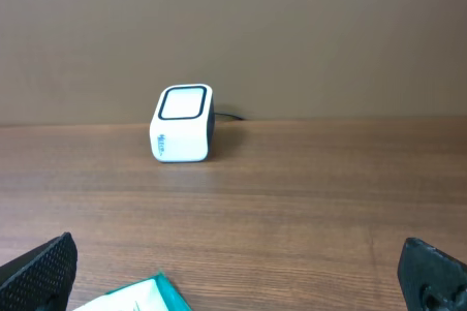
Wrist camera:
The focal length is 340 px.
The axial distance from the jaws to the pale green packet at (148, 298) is 13.1 cm.
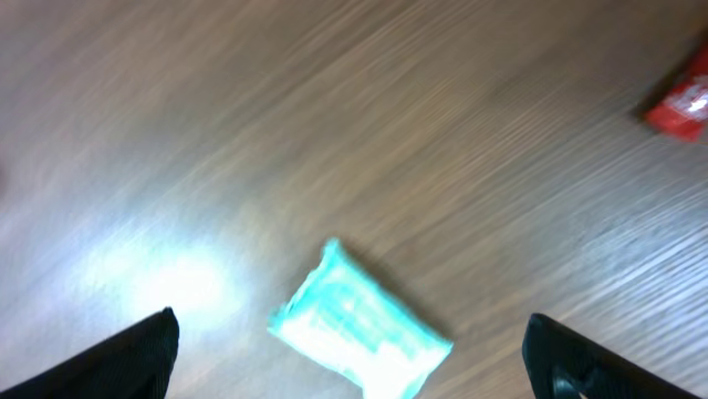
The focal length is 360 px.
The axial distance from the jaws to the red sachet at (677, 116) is 17.1 cm.
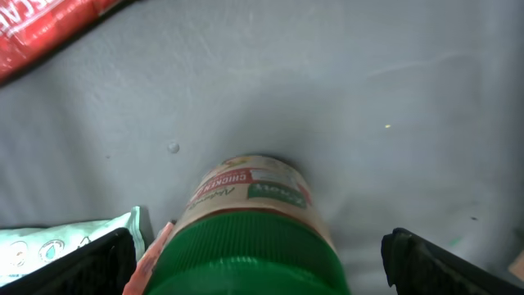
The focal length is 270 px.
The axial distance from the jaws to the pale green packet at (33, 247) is 2.9 cm.
